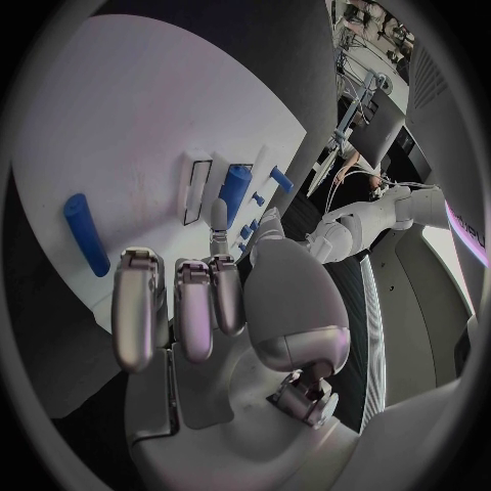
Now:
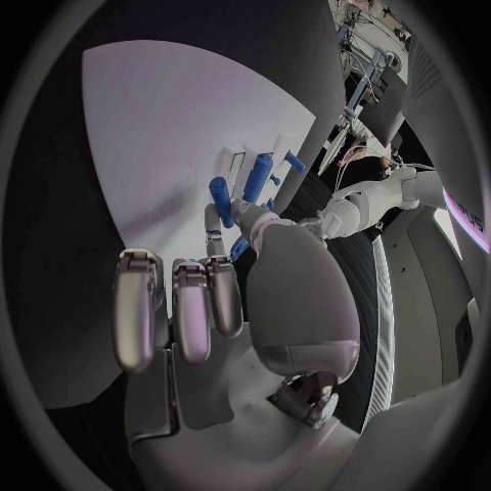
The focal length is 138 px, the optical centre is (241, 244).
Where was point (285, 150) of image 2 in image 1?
[271, 166]
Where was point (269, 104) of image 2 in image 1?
[249, 103]
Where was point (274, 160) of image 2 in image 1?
[255, 174]
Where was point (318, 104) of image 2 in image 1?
[310, 118]
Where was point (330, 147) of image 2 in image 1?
[320, 169]
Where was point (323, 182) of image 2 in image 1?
[312, 204]
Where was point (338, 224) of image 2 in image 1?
[328, 249]
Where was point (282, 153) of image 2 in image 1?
[267, 169]
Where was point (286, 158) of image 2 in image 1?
[272, 174]
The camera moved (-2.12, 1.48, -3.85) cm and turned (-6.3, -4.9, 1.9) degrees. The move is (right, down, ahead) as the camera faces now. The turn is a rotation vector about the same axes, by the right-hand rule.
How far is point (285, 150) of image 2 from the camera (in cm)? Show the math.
Same point in image 1: (271, 166)
Lens distortion: too large to triangulate
Depth by eye: about 23.2 cm
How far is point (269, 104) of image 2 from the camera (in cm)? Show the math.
Same point in image 1: (249, 103)
Lens distortion: too large to triangulate
Depth by eye: about 12.9 cm
